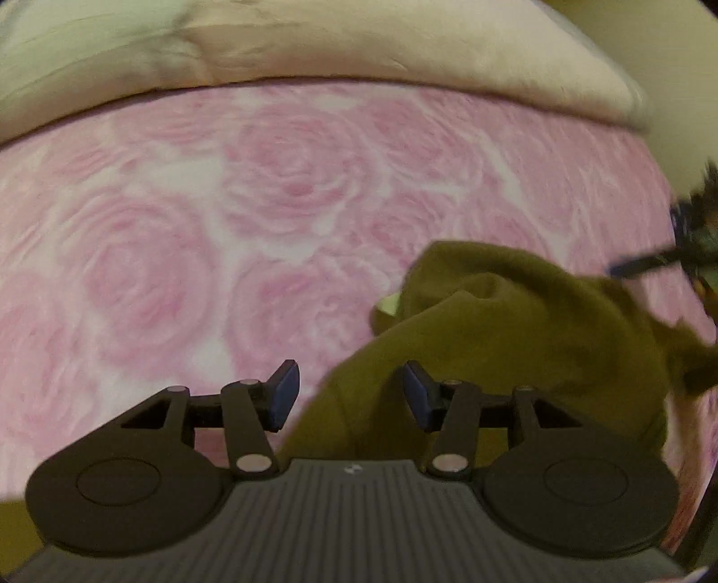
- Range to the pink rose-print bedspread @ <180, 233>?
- Approximately 18.3 cm
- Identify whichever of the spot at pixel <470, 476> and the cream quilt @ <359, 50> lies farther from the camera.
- The cream quilt @ <359, 50>
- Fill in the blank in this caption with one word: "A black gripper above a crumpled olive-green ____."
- Cloth
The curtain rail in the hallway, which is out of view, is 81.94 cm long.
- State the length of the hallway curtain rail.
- 81.94 cm
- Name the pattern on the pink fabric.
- Large rose print
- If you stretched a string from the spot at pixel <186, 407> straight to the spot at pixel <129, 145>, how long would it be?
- Approximately 21.7 cm
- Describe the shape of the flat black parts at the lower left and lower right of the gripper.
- They are rounded, like discs.
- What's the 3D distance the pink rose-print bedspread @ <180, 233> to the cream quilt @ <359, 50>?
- Approximately 21.1 cm
